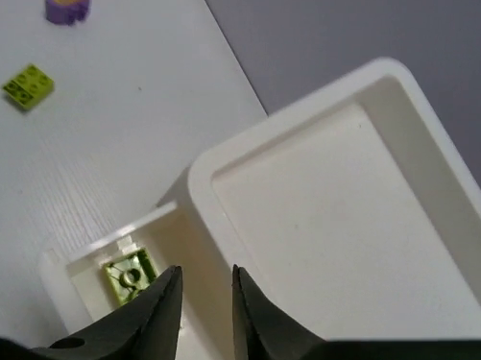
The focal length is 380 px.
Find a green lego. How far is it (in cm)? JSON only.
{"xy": [32, 84], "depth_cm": 42.4}
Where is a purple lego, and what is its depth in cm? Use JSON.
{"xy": [63, 12], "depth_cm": 45.4}
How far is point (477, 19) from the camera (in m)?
0.312
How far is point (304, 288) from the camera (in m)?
0.250
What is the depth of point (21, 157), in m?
0.422
